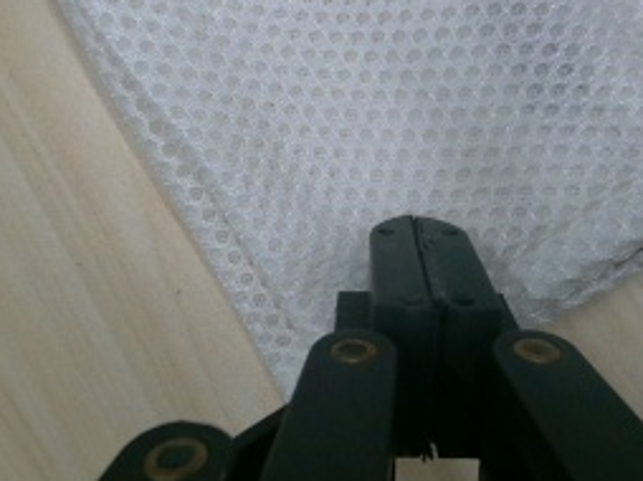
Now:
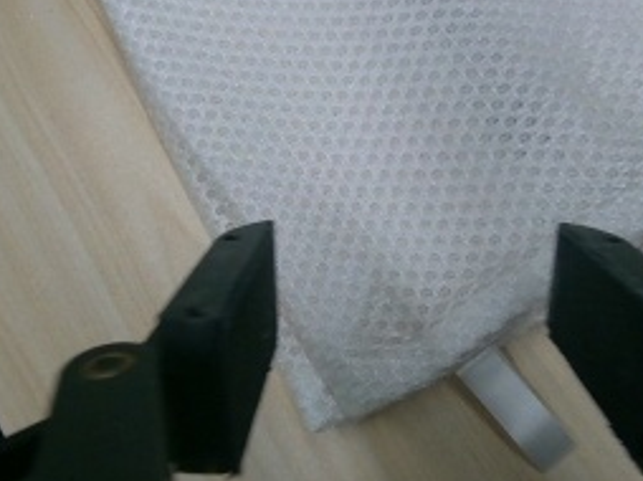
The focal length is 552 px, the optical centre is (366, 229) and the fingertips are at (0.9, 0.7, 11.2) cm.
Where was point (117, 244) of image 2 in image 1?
[96, 231]
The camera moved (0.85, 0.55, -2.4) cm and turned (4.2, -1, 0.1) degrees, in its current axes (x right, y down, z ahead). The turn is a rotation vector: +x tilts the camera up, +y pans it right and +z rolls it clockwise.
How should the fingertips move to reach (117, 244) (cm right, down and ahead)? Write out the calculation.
In image 1: (96, 231)
Lens distortion: small
Without the rotation = (96, 231) rotated by (-4.2, 1, -0.1) degrees = (107, 272)
Parallax in y = 272 - 244 = 28 px
Pixels from centre = 272 - 229 = 43 px
Depth = (focal length · move down - pixels from centre · move ahead) / parallax = (552 · 0.55 - 43 · (-2.4)) / 28 = (303.6 - (-103.2)) / 28 = 406.8 / 28 = 14.5 cm
Right of the camera = (x - centre x) · depth / focal length = (117 - 366) · 14.5 / 552 = -6.5 cm
Down from the camera = (y - centre y) · depth / focal length = (244 - 229) · 14.5 / 552 = 0.4 cm
From the fingertips = (right, down, depth) - fingertips = (-6.5, 0.4, 14.5) - (0.9, 0.7, 11.2) = (-7.4, -0.3, 3.3) cm
Between the fingers? no
